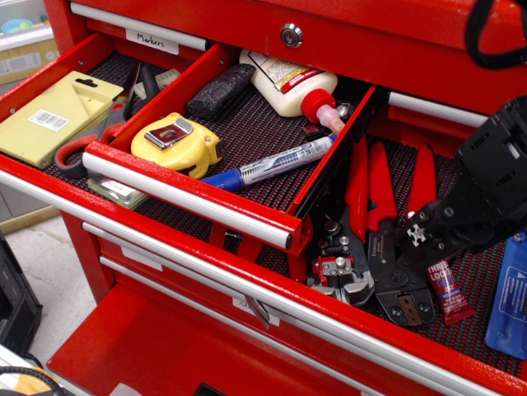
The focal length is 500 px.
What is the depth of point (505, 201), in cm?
26.4
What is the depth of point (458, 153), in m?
0.28
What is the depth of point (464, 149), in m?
0.28
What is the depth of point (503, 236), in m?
0.32
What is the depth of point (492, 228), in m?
0.33
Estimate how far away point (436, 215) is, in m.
0.26
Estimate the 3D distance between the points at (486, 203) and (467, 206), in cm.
1.4
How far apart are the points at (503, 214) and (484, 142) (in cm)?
3.9
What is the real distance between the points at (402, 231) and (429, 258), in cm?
2.6
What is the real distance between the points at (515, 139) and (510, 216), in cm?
4.4
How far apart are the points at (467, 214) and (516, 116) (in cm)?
5.4
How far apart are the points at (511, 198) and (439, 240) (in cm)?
4.2
